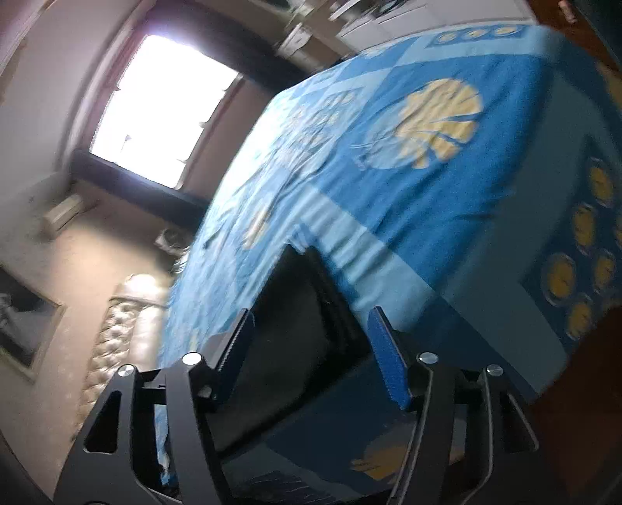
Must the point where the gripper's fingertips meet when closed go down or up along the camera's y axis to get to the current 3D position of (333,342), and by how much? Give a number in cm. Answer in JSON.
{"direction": "down", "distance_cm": 3.0}

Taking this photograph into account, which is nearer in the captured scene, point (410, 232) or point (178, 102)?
point (410, 232)

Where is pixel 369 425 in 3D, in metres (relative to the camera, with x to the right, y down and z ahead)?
(0.039, 0.121, 0.133)

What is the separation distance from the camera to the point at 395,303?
0.15 meters

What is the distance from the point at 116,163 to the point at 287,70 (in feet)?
8.87

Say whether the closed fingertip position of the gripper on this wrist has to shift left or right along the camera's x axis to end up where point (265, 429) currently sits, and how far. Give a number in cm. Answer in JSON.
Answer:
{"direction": "left", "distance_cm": 5.2}

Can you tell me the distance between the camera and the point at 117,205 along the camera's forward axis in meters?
2.52

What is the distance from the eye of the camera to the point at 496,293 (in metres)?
0.10

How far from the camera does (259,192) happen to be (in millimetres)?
531

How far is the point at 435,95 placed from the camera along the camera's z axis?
0.17 m

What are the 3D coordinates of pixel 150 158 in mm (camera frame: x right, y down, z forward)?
(-2291, -1348, 2596)

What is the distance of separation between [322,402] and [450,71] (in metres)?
0.34

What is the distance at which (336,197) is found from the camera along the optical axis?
10.08 inches

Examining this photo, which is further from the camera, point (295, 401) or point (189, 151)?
point (189, 151)

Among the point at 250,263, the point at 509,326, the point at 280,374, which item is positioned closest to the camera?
the point at 509,326

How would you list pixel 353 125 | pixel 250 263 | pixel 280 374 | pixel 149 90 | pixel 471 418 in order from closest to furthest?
1. pixel 471 418
2. pixel 280 374
3. pixel 353 125
4. pixel 250 263
5. pixel 149 90

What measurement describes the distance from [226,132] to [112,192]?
187.8cm

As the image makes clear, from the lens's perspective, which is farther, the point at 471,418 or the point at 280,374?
the point at 280,374

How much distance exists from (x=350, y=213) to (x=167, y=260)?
3.07m

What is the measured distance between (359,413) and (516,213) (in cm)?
16.7

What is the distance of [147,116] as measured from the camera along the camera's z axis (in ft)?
7.53

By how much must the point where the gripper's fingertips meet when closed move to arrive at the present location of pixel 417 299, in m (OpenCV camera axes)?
(0.064, -0.008, 0.009)

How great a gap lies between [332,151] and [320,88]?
0.37 metres

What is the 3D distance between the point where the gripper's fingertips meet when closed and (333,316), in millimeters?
56

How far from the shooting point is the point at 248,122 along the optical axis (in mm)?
2632

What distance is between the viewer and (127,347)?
128.7 cm

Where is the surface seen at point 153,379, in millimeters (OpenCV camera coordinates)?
(-59, 46, 64)
